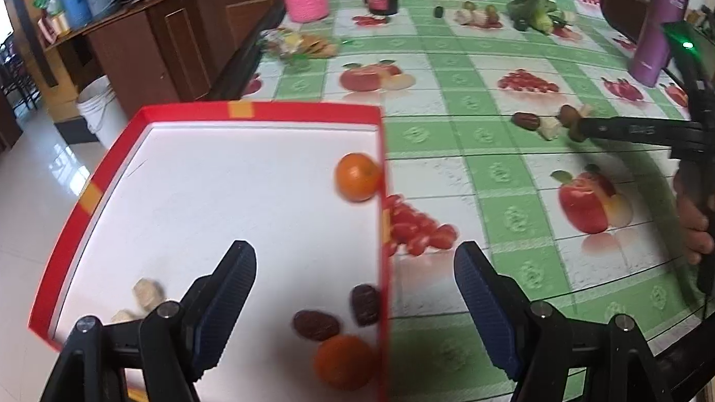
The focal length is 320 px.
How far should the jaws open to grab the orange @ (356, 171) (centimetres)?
Just about 3.2 cm.
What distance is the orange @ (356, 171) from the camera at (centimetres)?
About 22.4 cm.
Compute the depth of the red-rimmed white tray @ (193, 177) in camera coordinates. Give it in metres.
Its depth is about 0.255 m.
